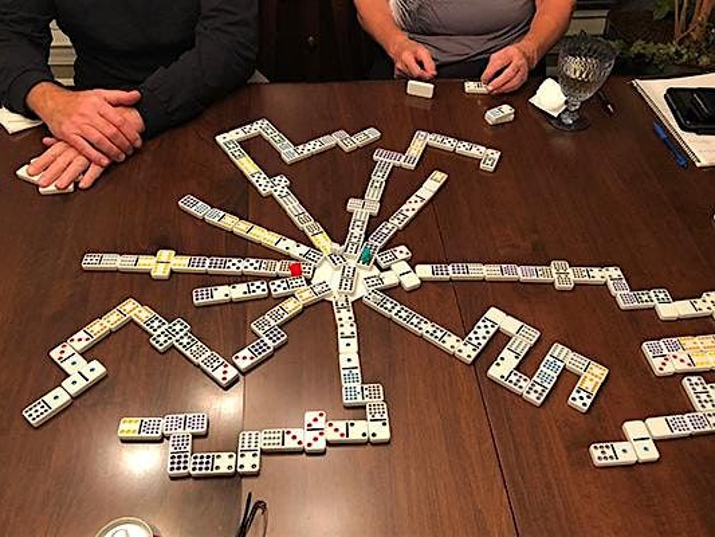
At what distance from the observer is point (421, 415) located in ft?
3.44

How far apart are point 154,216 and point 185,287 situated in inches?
8.1

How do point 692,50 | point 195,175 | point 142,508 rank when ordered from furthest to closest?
1. point 692,50
2. point 195,175
3. point 142,508

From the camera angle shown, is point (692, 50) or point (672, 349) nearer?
point (672, 349)

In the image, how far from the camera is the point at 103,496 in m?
0.96

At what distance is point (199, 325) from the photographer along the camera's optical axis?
1.17 m

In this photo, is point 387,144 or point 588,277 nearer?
point 588,277

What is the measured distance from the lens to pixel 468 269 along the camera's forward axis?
1.26m

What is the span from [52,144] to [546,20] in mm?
1230

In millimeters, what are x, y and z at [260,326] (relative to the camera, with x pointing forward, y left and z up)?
(1155, 152, -92)

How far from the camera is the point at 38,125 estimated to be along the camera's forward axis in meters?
1.56

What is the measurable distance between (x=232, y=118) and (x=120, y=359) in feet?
2.20

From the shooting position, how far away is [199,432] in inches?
40.2

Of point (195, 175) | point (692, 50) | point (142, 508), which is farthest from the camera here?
point (692, 50)

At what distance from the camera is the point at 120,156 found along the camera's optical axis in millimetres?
1472

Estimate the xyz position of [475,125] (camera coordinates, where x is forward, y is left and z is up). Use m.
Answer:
(1.60, -0.26, 0.31)

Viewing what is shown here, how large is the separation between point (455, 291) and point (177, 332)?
1.51ft

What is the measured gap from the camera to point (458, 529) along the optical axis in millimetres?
928

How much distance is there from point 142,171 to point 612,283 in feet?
3.01

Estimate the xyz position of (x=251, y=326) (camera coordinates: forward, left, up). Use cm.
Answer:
(116, 17, -9)

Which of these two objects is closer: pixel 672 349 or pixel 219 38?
pixel 672 349

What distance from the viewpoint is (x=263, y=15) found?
7.92 feet

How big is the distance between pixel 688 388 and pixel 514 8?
1214 mm
